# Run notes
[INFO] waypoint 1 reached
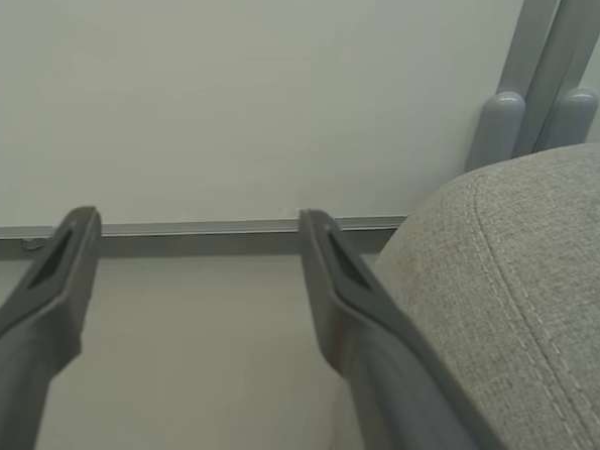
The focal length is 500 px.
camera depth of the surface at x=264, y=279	62.2 centimeters.
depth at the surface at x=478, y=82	51.1 centimeters.
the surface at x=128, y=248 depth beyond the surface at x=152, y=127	15.0 centimeters.
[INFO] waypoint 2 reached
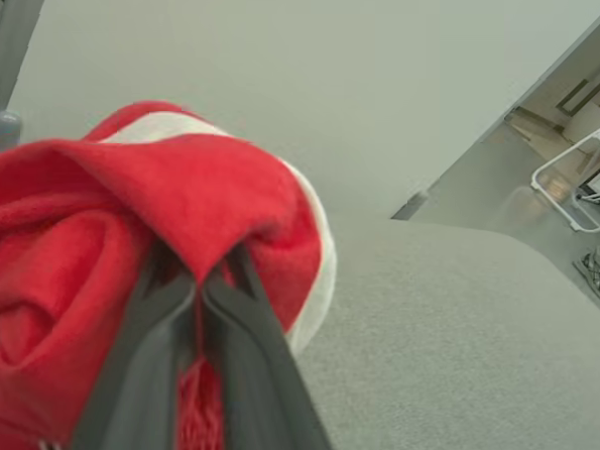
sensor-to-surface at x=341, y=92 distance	81.6 centimeters.
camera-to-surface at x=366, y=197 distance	112.1 centimeters.
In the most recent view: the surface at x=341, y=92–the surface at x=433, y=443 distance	56.8 centimeters.
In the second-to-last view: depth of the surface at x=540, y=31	48.7 centimeters.
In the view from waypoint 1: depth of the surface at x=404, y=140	54.5 centimeters.
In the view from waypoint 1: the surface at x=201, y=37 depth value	43.8 centimeters.
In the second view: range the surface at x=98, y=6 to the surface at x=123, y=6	2.9 centimeters.
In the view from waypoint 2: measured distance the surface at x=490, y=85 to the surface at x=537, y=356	59.2 centimeters.
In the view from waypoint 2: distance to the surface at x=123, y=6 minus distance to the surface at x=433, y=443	13.9 centimeters.
